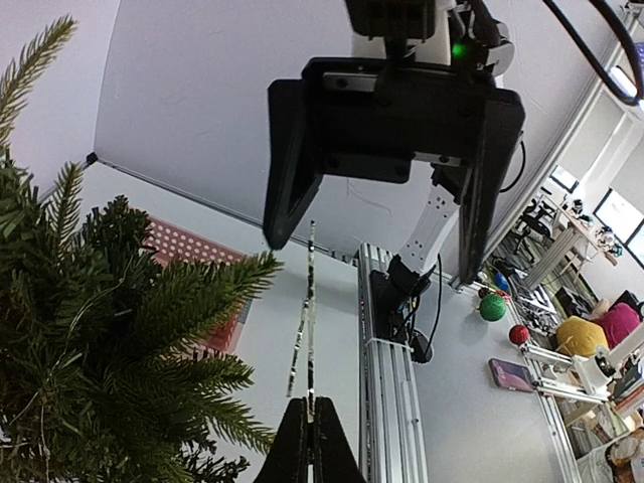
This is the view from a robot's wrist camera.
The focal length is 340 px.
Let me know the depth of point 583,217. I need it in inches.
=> 114.7
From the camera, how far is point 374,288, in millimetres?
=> 750
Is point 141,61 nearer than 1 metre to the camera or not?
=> Yep
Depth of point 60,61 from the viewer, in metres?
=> 0.466
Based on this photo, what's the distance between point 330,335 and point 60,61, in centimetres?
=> 73.8
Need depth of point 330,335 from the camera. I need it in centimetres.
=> 61.9
